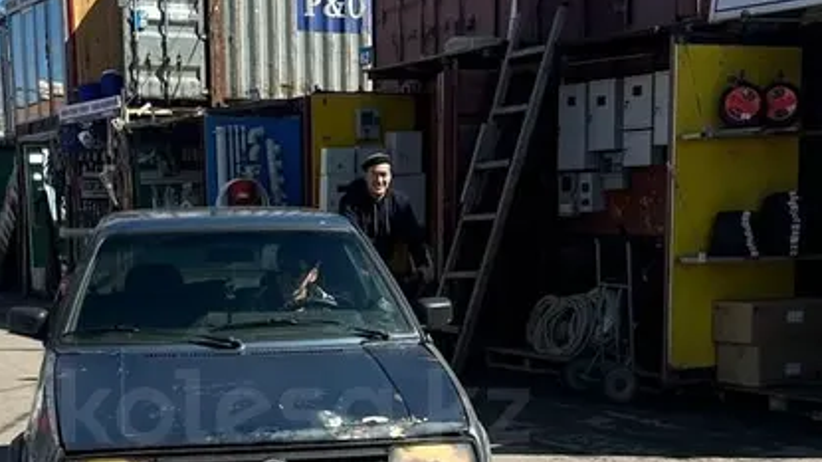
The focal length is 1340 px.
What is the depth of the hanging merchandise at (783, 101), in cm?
949.2
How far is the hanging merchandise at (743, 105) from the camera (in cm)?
938.3
